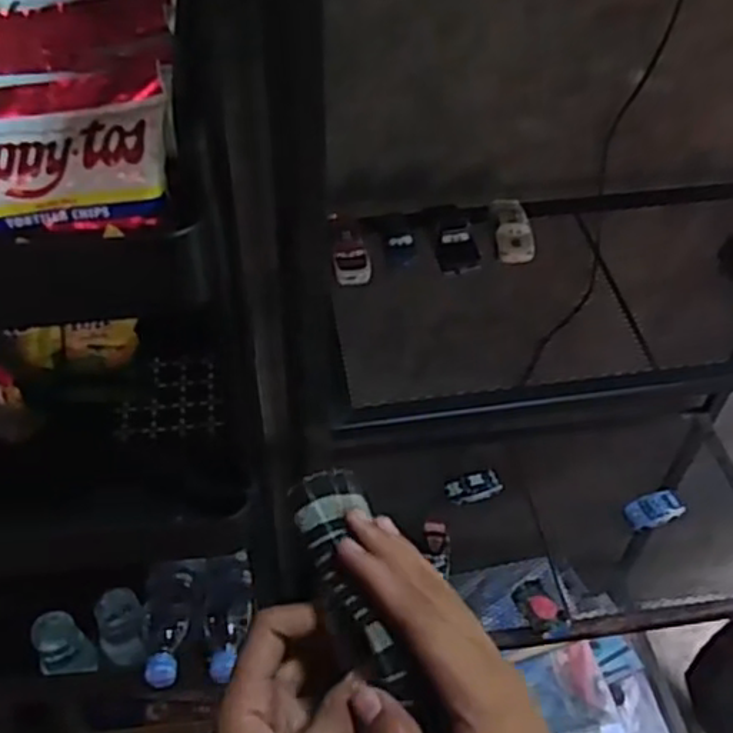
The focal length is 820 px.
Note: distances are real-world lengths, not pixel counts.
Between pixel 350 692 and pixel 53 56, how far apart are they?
382 millimetres

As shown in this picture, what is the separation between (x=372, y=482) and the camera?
1207mm

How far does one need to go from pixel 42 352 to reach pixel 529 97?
51.0cm

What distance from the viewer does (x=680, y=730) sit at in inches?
49.40

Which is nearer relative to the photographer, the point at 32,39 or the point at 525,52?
the point at 32,39

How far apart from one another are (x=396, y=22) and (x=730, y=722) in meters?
1.27

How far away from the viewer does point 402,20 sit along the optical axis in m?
0.68

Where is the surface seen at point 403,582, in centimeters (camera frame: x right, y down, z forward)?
(1.6, 9.4, 35.6)

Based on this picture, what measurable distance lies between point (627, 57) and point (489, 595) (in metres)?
0.83

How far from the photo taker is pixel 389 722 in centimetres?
33.1

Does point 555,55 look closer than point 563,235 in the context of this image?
Yes

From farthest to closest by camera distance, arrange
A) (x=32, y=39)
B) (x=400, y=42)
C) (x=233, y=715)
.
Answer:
1. (x=400, y=42)
2. (x=32, y=39)
3. (x=233, y=715)

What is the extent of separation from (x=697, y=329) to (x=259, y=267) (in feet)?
1.70

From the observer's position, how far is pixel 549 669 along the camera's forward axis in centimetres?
118.2

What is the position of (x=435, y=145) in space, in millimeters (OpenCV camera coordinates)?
(63, -206, 767)

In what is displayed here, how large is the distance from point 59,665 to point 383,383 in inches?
19.20

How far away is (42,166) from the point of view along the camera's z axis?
43.4cm

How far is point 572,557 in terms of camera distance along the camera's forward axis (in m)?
1.30

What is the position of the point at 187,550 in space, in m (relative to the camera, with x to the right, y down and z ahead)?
(-0.220, 0.227, 0.997)

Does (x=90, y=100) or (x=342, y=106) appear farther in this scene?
(x=342, y=106)

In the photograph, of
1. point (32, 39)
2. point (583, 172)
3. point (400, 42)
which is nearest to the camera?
point (32, 39)

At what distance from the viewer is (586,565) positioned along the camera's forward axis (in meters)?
1.33

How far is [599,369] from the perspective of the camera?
99.2 cm
